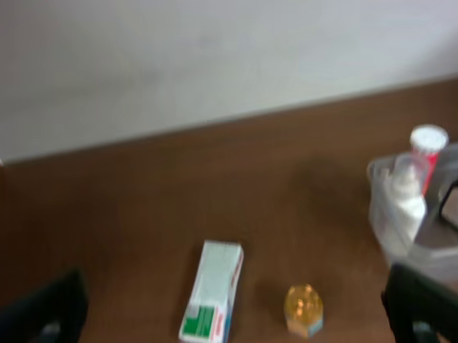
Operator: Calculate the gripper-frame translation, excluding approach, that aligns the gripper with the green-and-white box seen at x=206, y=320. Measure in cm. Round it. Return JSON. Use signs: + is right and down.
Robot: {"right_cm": -4, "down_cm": 24}
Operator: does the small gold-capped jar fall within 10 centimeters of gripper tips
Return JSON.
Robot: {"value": false}
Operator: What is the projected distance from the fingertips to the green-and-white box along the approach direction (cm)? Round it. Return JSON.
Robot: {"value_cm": 17}
